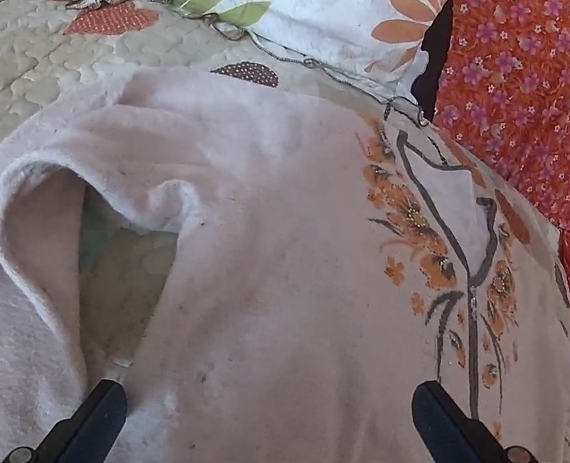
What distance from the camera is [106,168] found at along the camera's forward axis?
0.12 m

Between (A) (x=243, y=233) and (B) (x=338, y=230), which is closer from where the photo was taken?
(A) (x=243, y=233)

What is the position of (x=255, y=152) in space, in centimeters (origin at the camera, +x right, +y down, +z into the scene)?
(-2.0, -5.4, 22.3)

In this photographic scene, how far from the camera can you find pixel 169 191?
0.475ft

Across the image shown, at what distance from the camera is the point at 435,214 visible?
0.27m

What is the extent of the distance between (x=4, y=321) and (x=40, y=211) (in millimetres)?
49

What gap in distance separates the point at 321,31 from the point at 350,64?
0.05 m

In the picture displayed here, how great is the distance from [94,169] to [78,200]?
45 mm

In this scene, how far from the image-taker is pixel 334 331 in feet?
0.56

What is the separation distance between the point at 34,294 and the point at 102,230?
0.06 metres

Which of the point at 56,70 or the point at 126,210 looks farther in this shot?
the point at 56,70

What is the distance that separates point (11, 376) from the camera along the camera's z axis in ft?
0.29

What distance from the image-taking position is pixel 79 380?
0.343 feet

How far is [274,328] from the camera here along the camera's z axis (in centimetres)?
15.8

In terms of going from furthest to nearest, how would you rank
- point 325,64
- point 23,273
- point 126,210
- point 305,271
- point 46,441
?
1. point 325,64
2. point 305,271
3. point 126,210
4. point 23,273
5. point 46,441

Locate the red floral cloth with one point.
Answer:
(566, 98)

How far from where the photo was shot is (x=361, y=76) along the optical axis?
0.36m

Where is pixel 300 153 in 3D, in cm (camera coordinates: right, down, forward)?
(1.1, -5.7, 24.2)
